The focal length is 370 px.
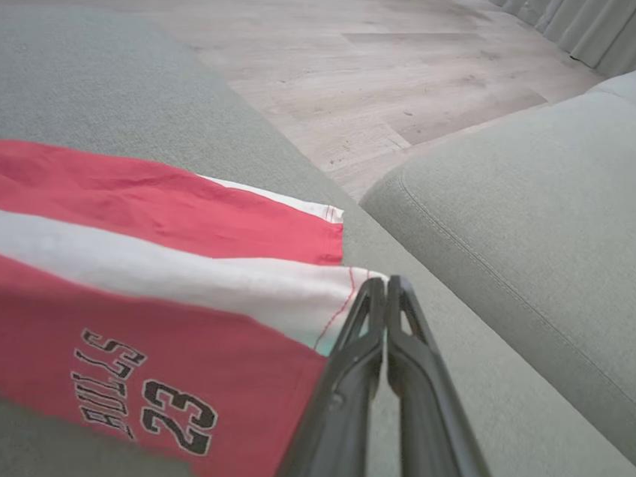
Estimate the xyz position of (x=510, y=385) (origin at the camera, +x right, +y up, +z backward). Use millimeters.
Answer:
(159, -123, -280)

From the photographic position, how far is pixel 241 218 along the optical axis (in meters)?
0.313

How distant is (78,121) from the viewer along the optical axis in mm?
365

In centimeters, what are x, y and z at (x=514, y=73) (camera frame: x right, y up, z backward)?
(110.8, 94.8, -198.7)

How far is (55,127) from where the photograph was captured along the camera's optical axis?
0.352m

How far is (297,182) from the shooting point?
0.396 meters

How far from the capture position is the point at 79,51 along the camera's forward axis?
45.3cm

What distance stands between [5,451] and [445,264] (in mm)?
410

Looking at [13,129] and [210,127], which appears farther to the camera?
[210,127]

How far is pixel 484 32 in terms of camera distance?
2350mm

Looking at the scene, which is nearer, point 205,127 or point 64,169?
point 64,169

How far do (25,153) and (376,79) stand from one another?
1359mm

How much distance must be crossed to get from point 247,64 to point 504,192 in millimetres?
1064

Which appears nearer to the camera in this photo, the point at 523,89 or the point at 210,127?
the point at 210,127

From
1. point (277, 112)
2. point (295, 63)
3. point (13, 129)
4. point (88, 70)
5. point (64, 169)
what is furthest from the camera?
point (295, 63)

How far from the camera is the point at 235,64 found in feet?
4.173

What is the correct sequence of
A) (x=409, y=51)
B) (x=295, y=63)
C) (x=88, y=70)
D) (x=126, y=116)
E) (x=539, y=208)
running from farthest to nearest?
(x=409, y=51), (x=295, y=63), (x=539, y=208), (x=88, y=70), (x=126, y=116)

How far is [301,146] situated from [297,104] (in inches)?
8.55

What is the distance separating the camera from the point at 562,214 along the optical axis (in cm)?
47.7

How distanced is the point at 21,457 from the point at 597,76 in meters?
3.474

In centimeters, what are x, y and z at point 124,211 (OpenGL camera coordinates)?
(-13.4, 1.9, -28.5)

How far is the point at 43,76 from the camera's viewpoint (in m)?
0.402

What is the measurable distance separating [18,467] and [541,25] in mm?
3780
